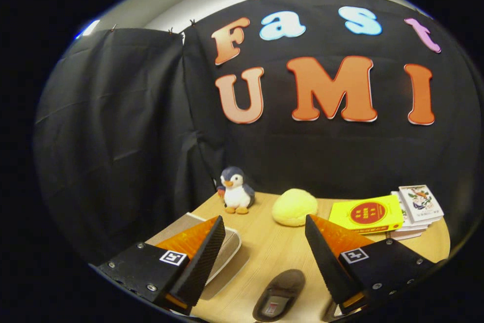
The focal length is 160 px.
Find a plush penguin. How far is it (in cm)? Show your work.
Location: (236, 190)
Endpoints: (223, 192), (252, 188)
Size in the image = √((252 - 223)² + (192 - 188)²) = 29 px
True size ≈ 12.9 cm
Distance from the camera = focal length · true size / size in the image = 160 · 12.9 / 29 = 71.2 cm
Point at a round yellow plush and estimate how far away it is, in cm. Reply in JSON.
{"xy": [294, 207], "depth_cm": 52.9}
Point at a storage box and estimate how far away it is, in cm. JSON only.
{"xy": [227, 249], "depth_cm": 33.1}
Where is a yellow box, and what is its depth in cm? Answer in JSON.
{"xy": [366, 214], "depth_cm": 43.6}
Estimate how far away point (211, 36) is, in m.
0.776
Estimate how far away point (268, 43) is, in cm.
64.2
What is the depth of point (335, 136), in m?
0.651
